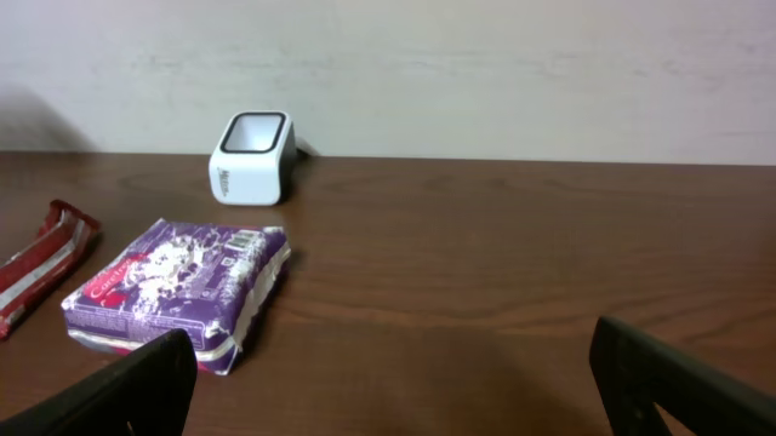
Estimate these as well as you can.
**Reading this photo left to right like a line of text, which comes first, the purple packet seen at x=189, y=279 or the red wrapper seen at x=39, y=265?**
The red wrapper.

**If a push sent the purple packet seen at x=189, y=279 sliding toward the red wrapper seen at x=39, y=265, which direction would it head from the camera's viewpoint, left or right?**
Left.

